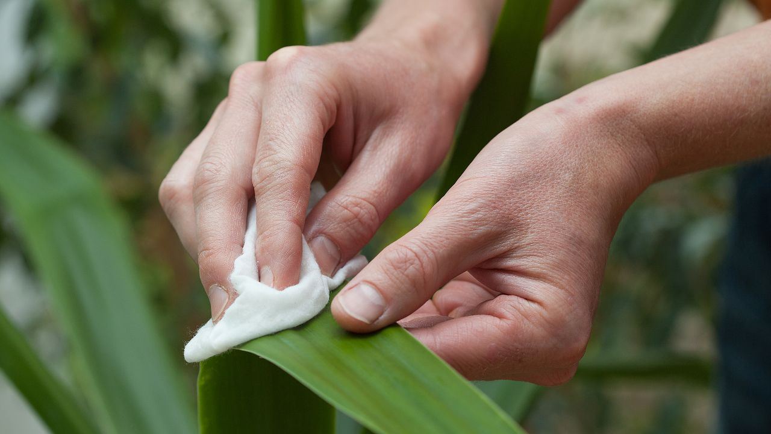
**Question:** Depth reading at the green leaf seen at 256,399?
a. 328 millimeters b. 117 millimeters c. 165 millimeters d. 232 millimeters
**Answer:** a. 328 millimeters

